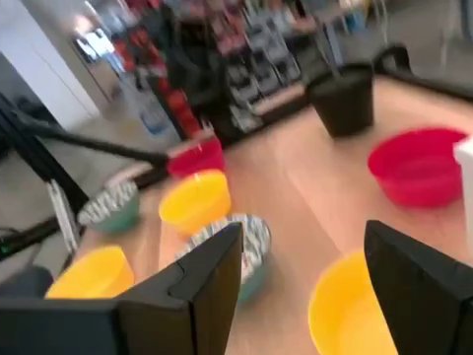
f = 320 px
Moving sideways, through which edge could the yellow bowl at (x=349, y=329) leave the frame after the shorter trip: right or left?

right

Which direction, left or right, would you tug the yellow bowl at (x=349, y=329) to get it nearer the middle of the image?

left

Would a small pan to the right move the red mini bowl at (x=414, y=168) closer to the edge of the picture?

no

